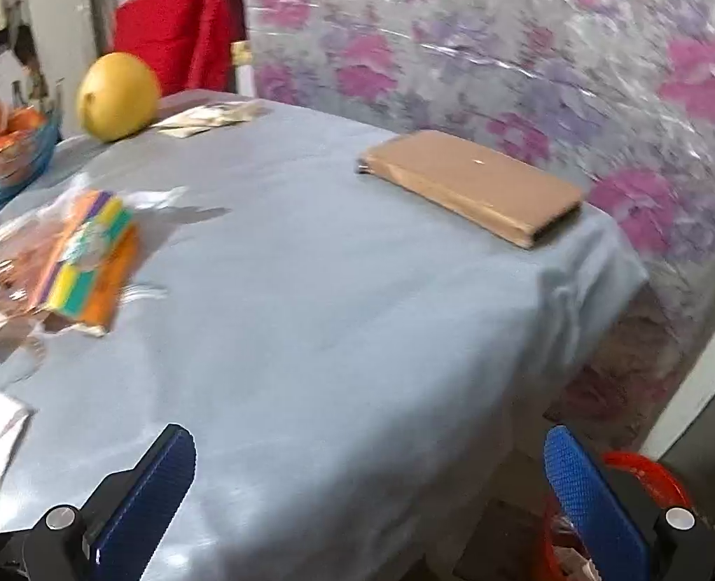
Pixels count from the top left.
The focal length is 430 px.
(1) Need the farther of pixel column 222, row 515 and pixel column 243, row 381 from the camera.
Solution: Pixel column 243, row 381.
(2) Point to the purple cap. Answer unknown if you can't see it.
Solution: unknown
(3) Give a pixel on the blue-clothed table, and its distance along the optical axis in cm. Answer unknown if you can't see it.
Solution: column 300, row 348, 21.3 cm
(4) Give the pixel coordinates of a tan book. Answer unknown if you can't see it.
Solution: column 475, row 187
